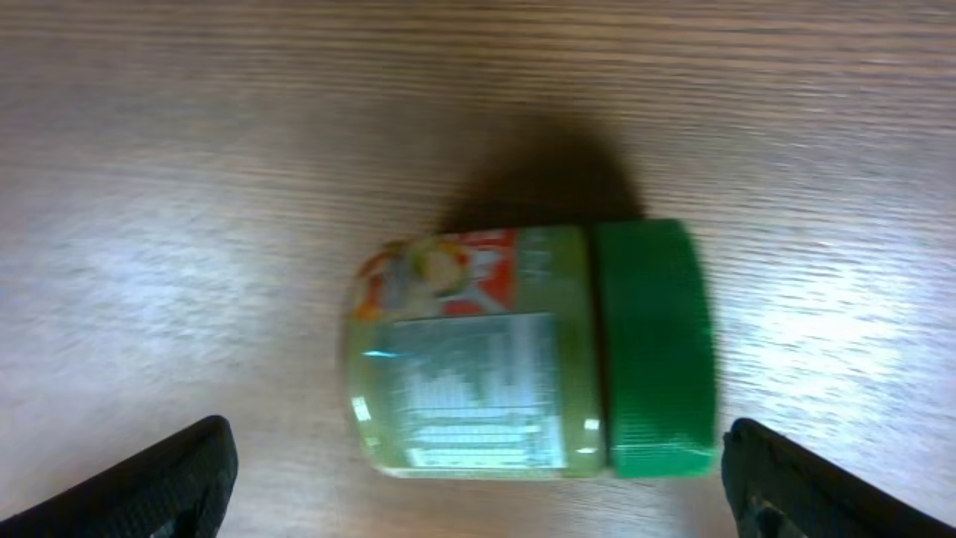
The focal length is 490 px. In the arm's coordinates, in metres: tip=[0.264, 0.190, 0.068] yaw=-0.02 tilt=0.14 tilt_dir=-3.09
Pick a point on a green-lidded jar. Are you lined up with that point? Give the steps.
Green-lidded jar: pixel (493, 313)
Spot straight below the gripper: (482, 398)
Gap right in the image ≈ 0.001 m
Gap up in the image ≈ 0.016 m
Image right, in the arm's axes = (cos(yaw), sin(yaw)) = (cos(-0.02), sin(-0.02)) = (1.000, -0.020)
Image up, in the arm's axes = (-sin(yaw), cos(yaw)) = (0.020, 1.000)
Move = gap right * image right + gap up * image up = 0.001 * (1.000, -0.020) + 0.016 * (0.020, 1.000) = (0.001, 0.016) m
New position = tip + move = (0.264, 0.190) + (0.001, 0.016) = (0.265, 0.206) m
Length of the move = sqrt(0.001^2 + 0.016^2) = 0.016 m
Lined up (within 0.02 m)? 0.016 < 0.02, so yes
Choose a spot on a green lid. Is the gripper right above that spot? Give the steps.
Green lid: pixel (662, 411)
Spot straight below the gripper: (482, 398)
Gap right in the image ≈ 0.038 m
Gap up in the image ≈ 0.001 m
Image right, in the arm's axes = (cos(yaw), sin(yaw)) = (cos(-0.02), sin(-0.02)) = (1.000, -0.020)
Image up, in the arm's axes = (-sin(yaw), cos(yaw)) = (0.020, 1.000)
Move = gap right * image right + gap up * image up = 0.038 * (1.000, -0.020) + 0.001 * (0.020, 1.000) = (0.038, 0.000) m
New position = tip + move = (0.264, 0.190) + (0.038, 0.000) = (0.302, 0.190) m
Length of the move = sqrt(0.038^2 + 0.000^2) = 0.038 m
Lined up (within 0.02 m)? 0.038 >= 0.02, so no
